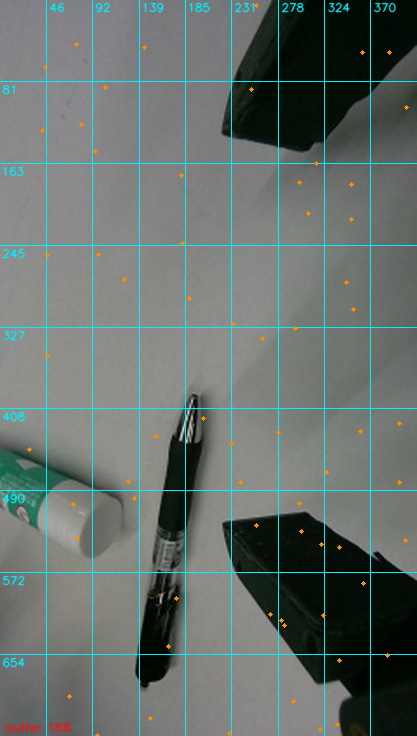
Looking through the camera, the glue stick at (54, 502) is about 0.16 m away.
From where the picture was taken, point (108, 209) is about 0.14 m away.
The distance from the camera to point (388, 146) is 0.10 m.
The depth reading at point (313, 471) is 0.12 m.
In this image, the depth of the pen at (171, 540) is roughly 0.15 m.
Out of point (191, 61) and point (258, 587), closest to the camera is point (258, 587).
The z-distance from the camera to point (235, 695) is 0.16 m.
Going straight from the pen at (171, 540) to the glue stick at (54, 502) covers 0.05 m.
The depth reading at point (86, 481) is 0.18 m.
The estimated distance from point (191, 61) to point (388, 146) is 0.07 m.
